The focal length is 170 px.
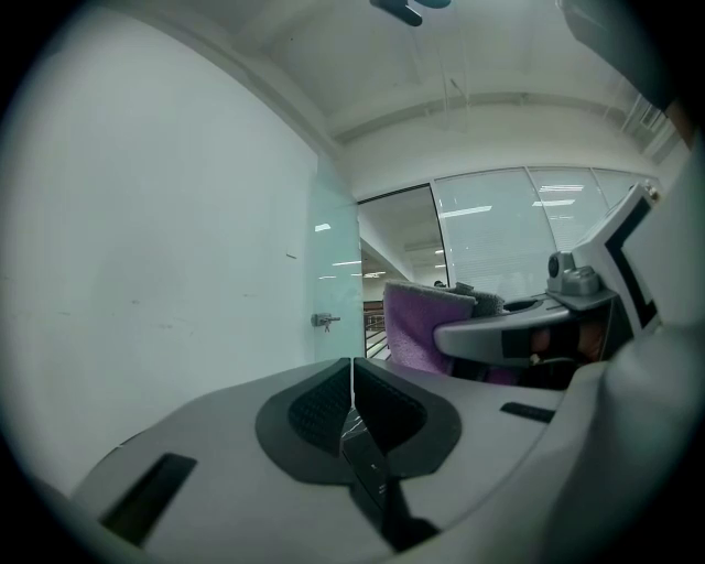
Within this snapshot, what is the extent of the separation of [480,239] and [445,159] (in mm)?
1051

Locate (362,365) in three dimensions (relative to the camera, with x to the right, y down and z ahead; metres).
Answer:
(0.007, 0.052, 0.094)

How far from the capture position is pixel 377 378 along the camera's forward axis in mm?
79

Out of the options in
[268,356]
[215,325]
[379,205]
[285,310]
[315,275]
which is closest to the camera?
[215,325]

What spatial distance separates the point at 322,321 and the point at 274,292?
0.317 meters

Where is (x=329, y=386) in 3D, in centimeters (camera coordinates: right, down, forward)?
(-1.1, 5.7, 7.9)

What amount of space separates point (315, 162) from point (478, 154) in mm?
1815

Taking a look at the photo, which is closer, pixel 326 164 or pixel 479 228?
pixel 479 228

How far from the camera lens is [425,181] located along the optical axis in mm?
1599

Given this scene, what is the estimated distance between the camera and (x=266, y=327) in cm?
79.8

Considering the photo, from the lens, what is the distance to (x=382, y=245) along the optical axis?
8.713 ft

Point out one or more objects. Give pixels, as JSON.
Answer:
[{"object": "glass door", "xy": [329, 275]}]

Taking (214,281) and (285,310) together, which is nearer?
(214,281)

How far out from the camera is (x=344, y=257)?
154.1cm

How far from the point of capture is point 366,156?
2011 mm

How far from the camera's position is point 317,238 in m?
1.252

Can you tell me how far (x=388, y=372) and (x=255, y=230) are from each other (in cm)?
94.7

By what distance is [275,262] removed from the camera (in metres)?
0.907
